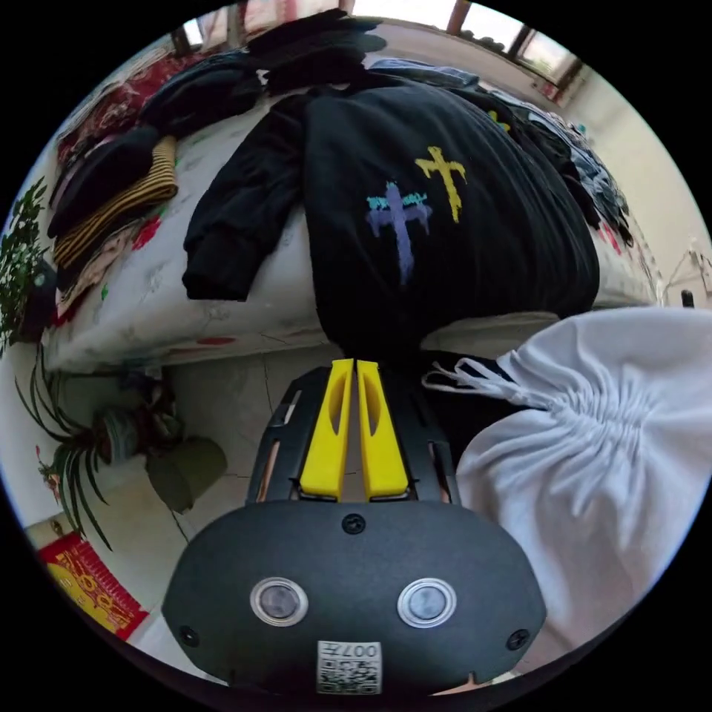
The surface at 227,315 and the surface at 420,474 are 265 mm apart.
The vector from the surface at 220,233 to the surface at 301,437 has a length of 224 mm.
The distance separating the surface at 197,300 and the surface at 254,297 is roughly 72 mm.
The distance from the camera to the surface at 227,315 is 228 mm.
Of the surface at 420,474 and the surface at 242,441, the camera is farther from the surface at 242,441.
